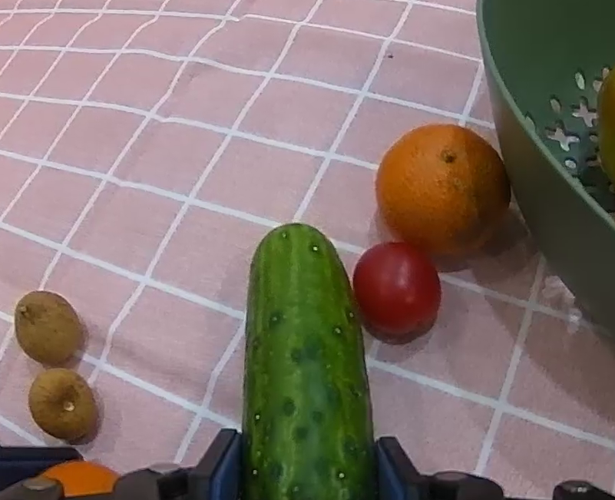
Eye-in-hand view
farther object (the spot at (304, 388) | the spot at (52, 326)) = spot at (52, 326)
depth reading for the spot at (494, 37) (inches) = 6.6
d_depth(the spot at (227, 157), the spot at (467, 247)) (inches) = 2.3
